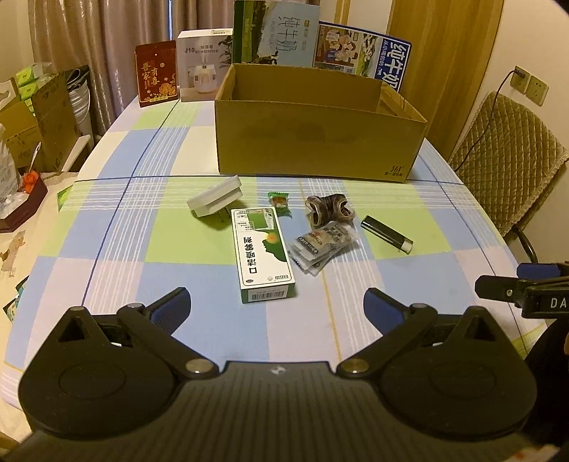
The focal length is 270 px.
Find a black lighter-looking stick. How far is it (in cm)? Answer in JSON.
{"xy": [387, 234], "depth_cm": 35.6}
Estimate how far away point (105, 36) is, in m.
0.997
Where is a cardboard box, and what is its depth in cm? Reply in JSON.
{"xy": [320, 142], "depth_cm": 38.9}
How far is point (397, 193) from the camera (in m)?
0.436
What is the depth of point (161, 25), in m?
1.057
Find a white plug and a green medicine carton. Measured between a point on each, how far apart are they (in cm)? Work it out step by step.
White plug: pixel (216, 199), depth ≈ 32.1 cm
Green medicine carton: pixel (264, 254), depth ≈ 28.8 cm
Offset in the image plane ≈ 8.8 cm
Depth offset = 32.1 − 28.8 = 3.3 cm
Straight-line distance = √(offset in the image plane² + depth offset²) = √(8.8² + 3.3²) = 9.4 cm
